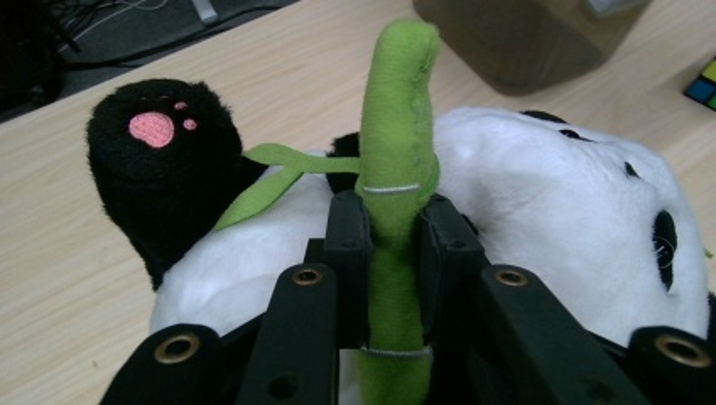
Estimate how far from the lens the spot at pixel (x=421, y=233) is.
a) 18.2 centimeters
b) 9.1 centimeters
b) 9.1 centimeters
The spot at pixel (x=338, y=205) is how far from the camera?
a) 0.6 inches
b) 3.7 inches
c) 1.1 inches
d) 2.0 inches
b) 3.7 inches
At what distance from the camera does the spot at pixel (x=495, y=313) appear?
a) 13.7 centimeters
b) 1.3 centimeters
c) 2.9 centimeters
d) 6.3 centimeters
d) 6.3 centimeters
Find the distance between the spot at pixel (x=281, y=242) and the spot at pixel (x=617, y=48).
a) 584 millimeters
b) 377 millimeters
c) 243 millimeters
b) 377 millimeters
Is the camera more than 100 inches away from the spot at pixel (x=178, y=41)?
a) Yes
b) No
b) No
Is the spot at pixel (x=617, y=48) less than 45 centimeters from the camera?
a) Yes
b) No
a) Yes
